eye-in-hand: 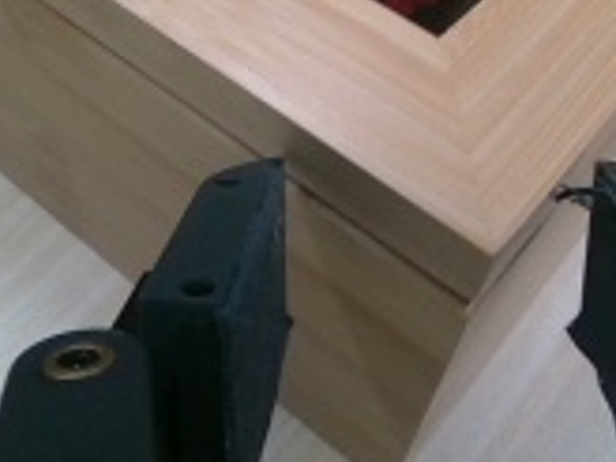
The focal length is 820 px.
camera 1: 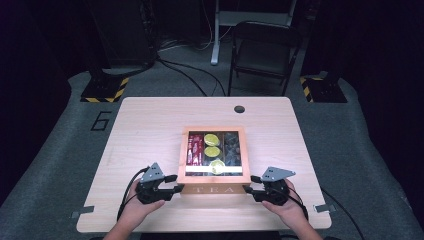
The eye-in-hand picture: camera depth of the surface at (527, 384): 6.8 inches.
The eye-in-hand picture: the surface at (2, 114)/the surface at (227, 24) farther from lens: The surface at (2, 114).
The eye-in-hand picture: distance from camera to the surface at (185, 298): 2.8 inches.
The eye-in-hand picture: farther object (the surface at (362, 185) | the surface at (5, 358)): The surface at (5, 358).
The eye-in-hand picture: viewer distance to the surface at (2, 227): 7.5 inches.
